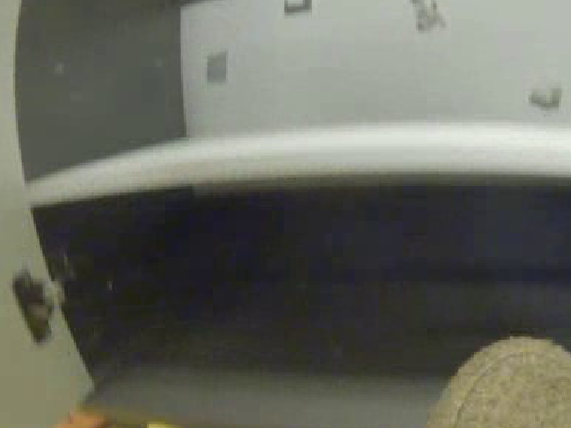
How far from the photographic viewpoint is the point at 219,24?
1.810 ft

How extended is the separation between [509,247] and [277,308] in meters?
0.258

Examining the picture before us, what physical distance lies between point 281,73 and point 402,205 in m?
0.228

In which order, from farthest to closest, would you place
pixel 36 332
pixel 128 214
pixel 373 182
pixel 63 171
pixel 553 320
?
pixel 373 182, pixel 128 214, pixel 63 171, pixel 553 320, pixel 36 332

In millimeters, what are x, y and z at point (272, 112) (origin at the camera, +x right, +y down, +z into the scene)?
(-21, -138, 561)

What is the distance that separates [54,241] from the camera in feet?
1.163

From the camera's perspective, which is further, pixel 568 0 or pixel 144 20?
pixel 144 20

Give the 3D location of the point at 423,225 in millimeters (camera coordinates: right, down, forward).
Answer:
(149, 12, 505)

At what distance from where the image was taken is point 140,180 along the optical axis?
0.967 ft

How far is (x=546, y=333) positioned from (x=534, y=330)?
11mm

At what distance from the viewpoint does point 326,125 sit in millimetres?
545

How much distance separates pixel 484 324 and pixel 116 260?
0.342 m

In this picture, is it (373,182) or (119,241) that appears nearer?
(119,241)

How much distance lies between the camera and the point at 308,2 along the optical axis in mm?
511

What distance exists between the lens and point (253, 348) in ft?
1.280

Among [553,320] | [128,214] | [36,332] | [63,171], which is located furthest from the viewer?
[128,214]

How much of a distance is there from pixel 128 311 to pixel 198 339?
0.079 m

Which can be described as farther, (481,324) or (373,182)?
(373,182)

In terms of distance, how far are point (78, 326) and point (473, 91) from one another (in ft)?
1.509

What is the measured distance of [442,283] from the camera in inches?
18.14

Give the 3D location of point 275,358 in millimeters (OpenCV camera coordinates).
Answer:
(-11, 130, 369)

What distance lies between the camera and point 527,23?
435mm

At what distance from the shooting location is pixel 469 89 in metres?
0.479
